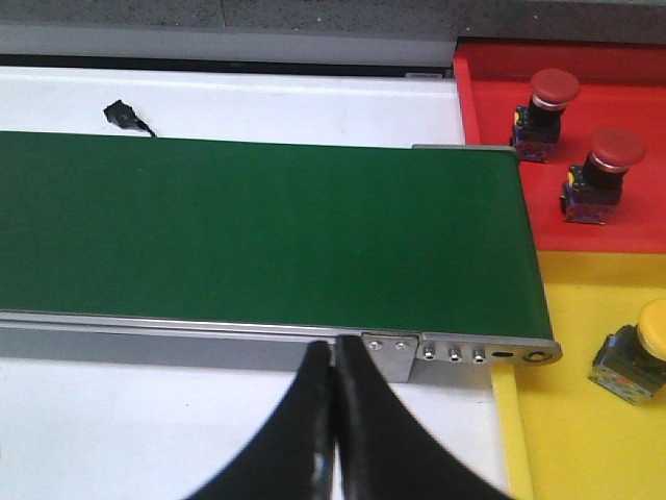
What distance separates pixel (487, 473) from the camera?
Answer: 31.4 centimetres.
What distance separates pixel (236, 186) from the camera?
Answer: 35.8 centimetres.
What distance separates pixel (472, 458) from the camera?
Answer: 31.9 centimetres.
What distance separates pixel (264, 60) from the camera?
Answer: 54.3 centimetres.
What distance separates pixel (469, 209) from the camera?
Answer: 34.7 centimetres.
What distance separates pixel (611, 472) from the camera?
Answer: 31.2 centimetres.
